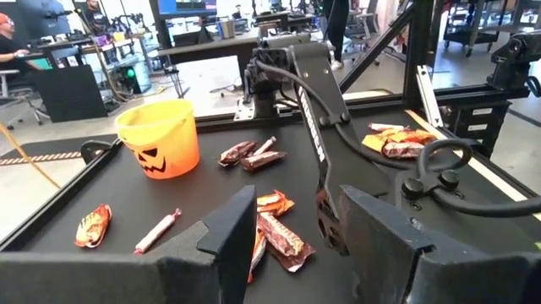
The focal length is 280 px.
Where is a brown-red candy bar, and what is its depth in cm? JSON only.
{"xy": [256, 161], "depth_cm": 50.3}
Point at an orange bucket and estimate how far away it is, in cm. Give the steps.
Pixel: (155, 125)
Edge pixels: (127, 146), (196, 134)
Size in the image = √((196 − 127)² + (146 − 134)²) = 70 px
Real size ≈ 12.2 cm
Depth = focal length × real size / size in the image = 280 × 12.2 / 70 = 48.8 cm
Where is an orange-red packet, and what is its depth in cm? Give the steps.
Pixel: (95, 222)
Edge pixels: (84, 247), (102, 204)
Size in the image = √((102 − 84)² + (247 − 204)²) = 47 px
Real size ≈ 6.6 cm
Depth = focal length × real size / size in the image = 280 × 6.6 / 47 = 39.3 cm
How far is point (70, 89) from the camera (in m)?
3.606
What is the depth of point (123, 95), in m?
4.452
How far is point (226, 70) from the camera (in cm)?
481.6
